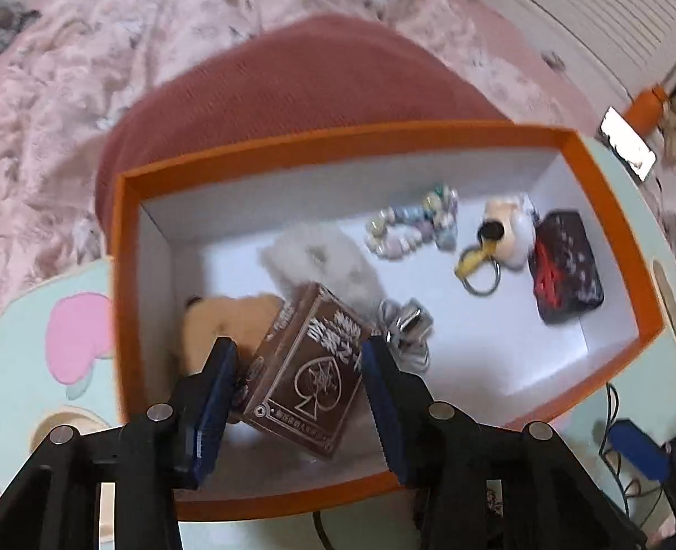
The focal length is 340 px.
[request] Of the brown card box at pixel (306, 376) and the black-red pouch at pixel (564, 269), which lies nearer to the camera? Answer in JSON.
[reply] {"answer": "brown card box"}
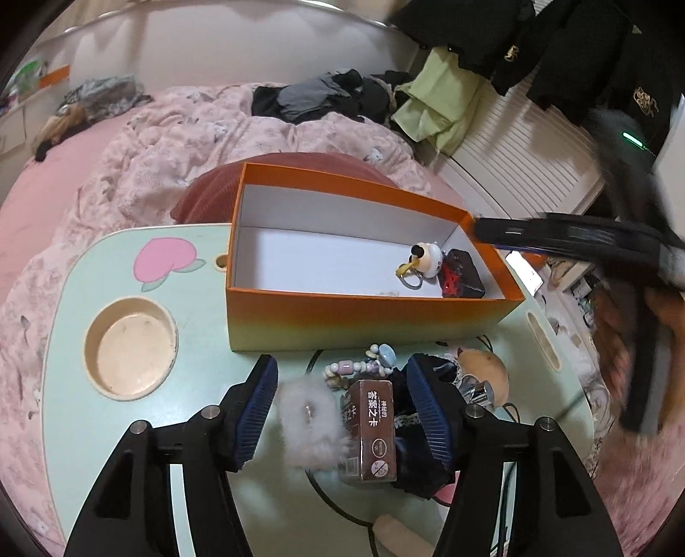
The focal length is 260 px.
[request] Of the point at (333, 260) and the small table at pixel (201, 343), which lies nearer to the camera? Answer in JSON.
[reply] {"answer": "small table at pixel (201, 343)"}
